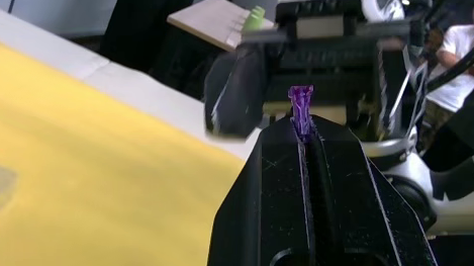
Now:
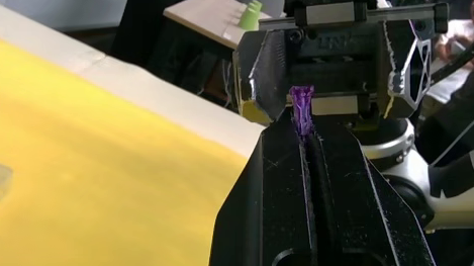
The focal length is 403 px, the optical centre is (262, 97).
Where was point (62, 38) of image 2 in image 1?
[66, 45]
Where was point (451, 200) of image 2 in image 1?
[454, 203]
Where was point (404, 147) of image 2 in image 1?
moved
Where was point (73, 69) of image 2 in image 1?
[77, 75]
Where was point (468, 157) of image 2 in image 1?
[471, 160]
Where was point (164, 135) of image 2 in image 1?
[167, 140]
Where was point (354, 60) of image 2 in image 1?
moved
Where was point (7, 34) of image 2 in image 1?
[13, 41]
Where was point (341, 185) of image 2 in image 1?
on the gripper
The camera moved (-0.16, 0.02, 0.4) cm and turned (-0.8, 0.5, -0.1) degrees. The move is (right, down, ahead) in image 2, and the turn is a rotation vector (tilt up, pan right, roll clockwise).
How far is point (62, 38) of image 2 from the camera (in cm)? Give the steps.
In image 1: (66, 45)
Lens distortion: small
With the camera's turn undone = (66, 45) rotated by (0.8, -0.5, 0.1) degrees = (61, 39)
Disparity in x = 61 - 62 = -1 px, too small to triangulate
Depth by eye ~ 65.8 cm
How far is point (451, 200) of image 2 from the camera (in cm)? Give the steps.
In image 1: (454, 203)
Lens distortion: small
With the camera's turn undone = (454, 203) rotated by (0.8, -0.5, 0.1) degrees = (449, 197)
Disparity in y = 197 - 200 = -3 px, too small to triangulate
Depth by eye ~ 32.2 cm
